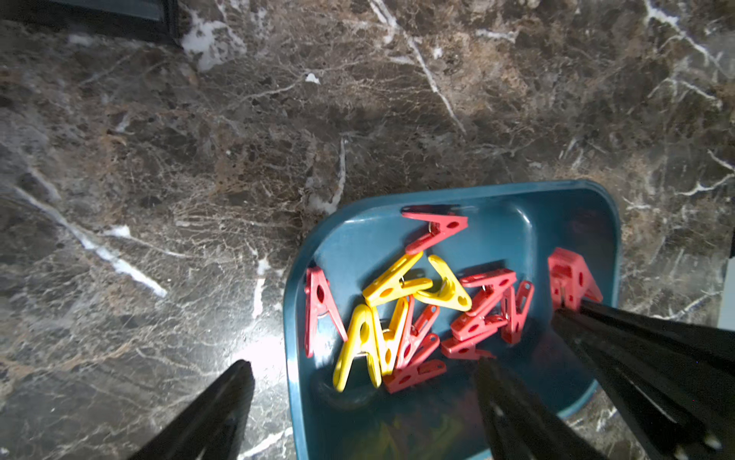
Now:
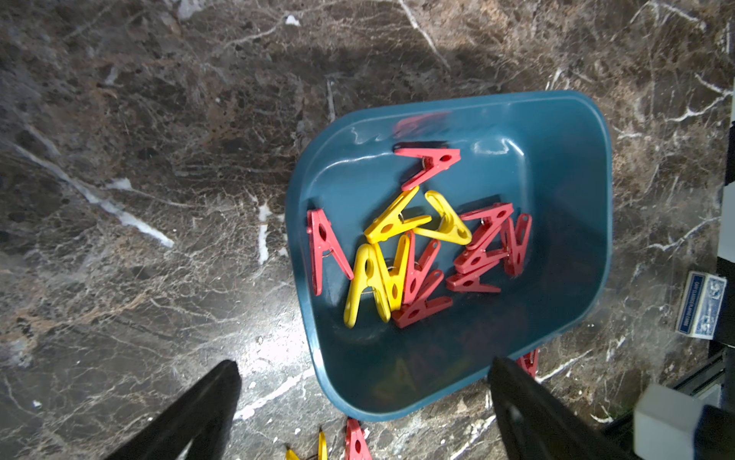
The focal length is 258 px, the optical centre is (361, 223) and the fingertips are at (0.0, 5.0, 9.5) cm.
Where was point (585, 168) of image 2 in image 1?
[592, 242]
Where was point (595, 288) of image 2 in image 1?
[592, 373]
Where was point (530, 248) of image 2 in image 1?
[529, 317]
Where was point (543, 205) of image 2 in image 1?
[546, 274]
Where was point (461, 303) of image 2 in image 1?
[455, 369]
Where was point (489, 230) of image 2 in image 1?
[490, 298]
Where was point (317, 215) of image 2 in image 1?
[316, 276]
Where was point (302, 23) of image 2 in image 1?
[322, 81]
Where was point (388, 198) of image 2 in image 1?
[391, 258]
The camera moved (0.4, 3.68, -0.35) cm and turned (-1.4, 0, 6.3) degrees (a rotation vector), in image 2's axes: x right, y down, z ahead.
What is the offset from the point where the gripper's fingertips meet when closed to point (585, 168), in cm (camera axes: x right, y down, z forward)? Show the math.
Same point in image 1: (592, 242)
Lens distortion: small, but non-square pixels can throw off triangulation
Depth by eye ≈ 21.1 cm
Right of the camera ≈ 18.5 cm
Down from the camera ≈ -4.2 cm
Offset = (right, down, depth) - fingertips = (18.5, -4.2, 21.1) - (0.0, 5.0, 9.5) = (18.5, -9.2, 11.6) cm
Would the fingertips close on that exact spot? no
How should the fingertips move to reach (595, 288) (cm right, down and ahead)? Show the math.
Same point in image 1: (592, 373)
Lens distortion: small, but non-square pixels can throw off triangulation
Depth by eye ≈ 21.2 cm
Right of the camera ≈ 19.3 cm
Down from the camera ≈ 5.0 cm
Offset = (right, down, depth) - fingertips = (19.3, 5.0, 21.2) - (0.0, 5.0, 9.5) = (19.3, 0.0, 11.7) cm
Would the fingertips close on that exact spot? no
